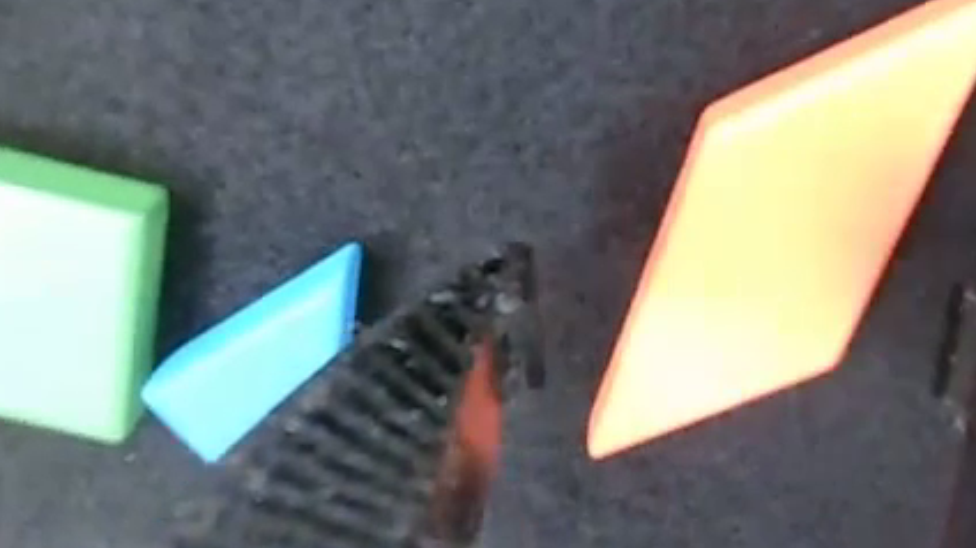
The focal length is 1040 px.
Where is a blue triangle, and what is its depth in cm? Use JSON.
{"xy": [261, 348], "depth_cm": 13.3}
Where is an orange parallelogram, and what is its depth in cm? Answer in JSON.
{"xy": [804, 208], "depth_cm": 12.6}
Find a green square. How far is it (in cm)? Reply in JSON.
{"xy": [10, 279], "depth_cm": 12.8}
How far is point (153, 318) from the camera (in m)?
0.136
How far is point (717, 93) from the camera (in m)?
0.126
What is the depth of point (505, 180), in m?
0.131
